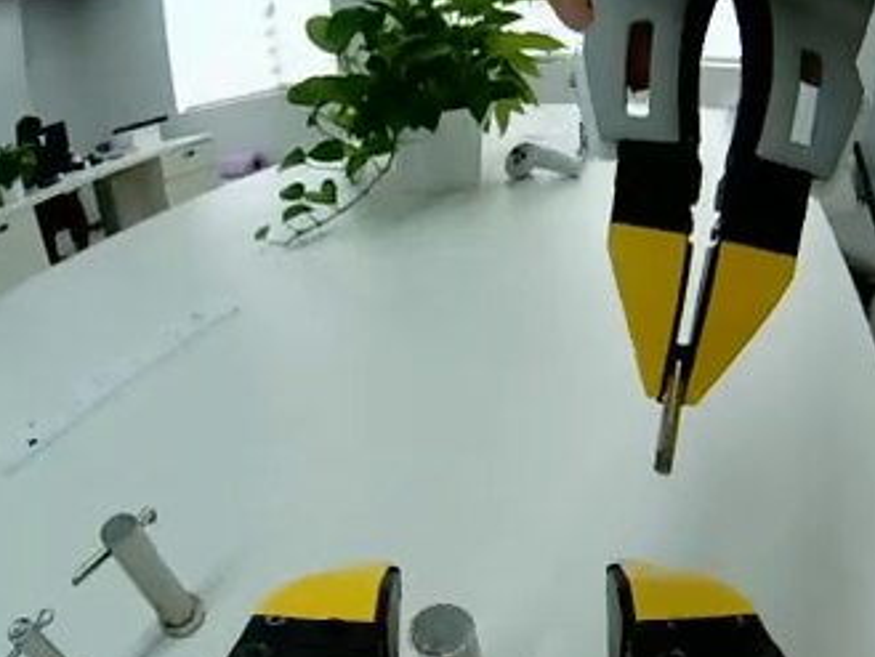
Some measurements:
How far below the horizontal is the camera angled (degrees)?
28 deg
